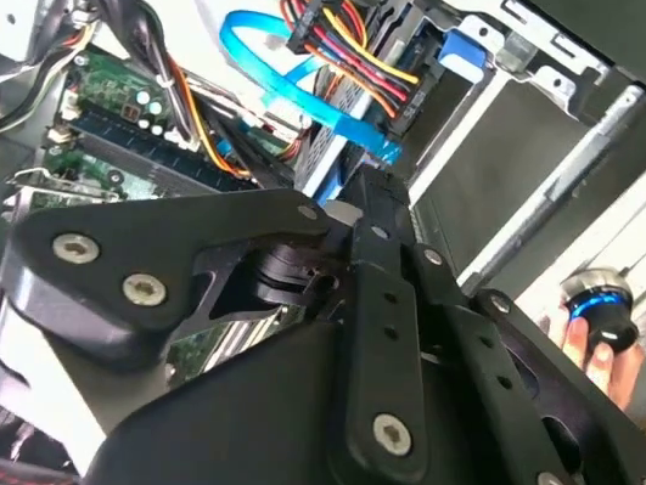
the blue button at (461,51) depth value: 166 mm
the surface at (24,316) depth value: 68 mm
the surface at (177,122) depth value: 281 mm
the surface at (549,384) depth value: 102 mm
